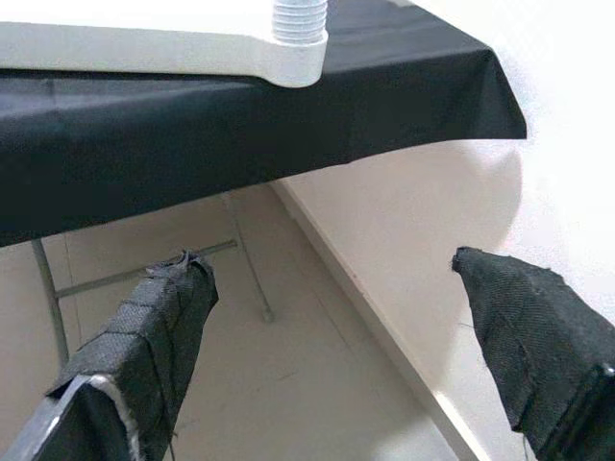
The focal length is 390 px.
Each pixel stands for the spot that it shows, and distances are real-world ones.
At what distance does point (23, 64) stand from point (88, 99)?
2.69 inches

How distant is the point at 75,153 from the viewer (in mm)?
330

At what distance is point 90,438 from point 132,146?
326mm

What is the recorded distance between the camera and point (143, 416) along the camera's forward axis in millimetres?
68

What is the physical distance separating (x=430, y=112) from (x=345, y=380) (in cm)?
60.3

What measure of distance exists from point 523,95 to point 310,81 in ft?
0.879

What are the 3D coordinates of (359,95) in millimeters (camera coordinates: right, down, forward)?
(55, -144, 415)

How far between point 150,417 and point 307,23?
31.0 cm

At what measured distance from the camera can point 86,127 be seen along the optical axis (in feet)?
1.054

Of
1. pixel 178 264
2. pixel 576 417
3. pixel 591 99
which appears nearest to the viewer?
pixel 576 417

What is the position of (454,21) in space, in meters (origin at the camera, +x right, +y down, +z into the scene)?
(0.187, -0.268, 0.496)

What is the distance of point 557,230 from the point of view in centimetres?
46.2

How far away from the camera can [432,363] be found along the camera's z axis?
794 millimetres

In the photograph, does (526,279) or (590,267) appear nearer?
(526,279)

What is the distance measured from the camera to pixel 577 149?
0.417 metres

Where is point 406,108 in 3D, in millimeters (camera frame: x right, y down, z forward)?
(115, -143, 455)

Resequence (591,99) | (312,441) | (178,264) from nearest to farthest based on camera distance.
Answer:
(178,264) → (591,99) → (312,441)

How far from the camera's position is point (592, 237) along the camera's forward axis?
43.0 cm

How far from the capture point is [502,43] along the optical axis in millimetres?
453

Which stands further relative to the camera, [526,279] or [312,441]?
[312,441]

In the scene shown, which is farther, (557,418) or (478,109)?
(478,109)

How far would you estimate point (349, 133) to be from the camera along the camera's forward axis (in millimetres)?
442

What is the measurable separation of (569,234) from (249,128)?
1.262 ft
